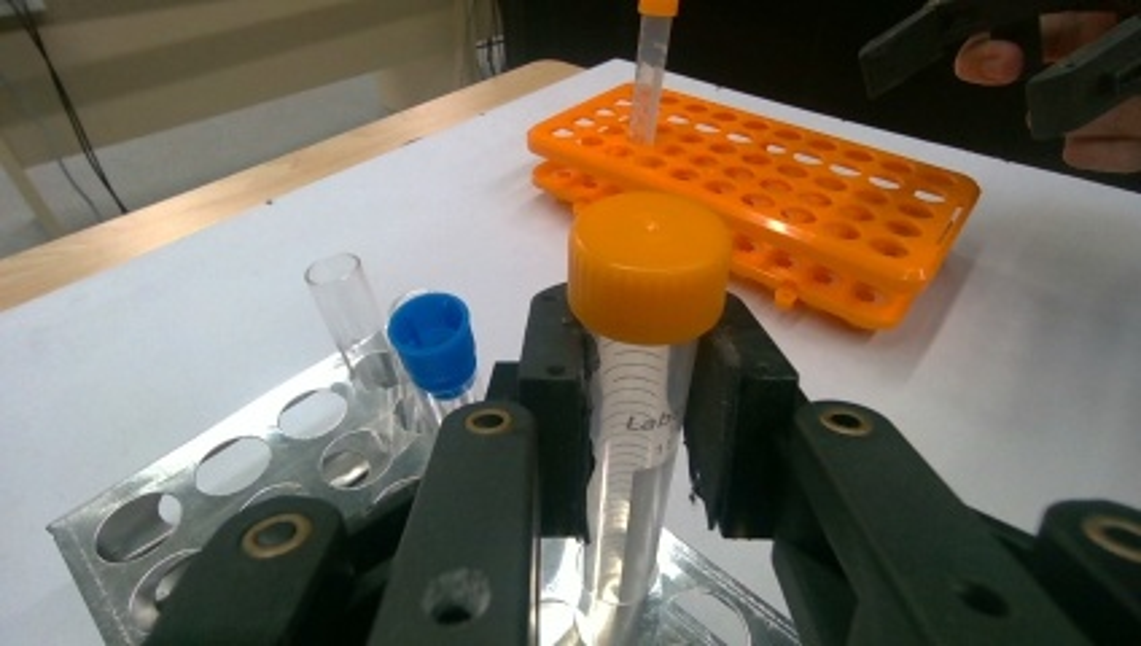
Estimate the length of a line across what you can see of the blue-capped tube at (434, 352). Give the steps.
Real size ≈ 1.5 cm
Edges: (408, 368), (473, 330)
Apparent size = √((473 − 408)² + (368 − 330)²) = 75 px
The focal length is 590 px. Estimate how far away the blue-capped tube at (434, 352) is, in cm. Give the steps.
Depth = focal length × real size / apparent size = 590 × 1.5 / 75 = 11.8 cm
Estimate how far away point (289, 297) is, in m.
0.32
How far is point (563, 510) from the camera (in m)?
0.08
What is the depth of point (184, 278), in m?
0.34
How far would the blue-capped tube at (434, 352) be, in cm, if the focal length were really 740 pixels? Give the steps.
Depth = focal length × real size / apparent size = 740 × 1.5 / 75 = 14.8 cm
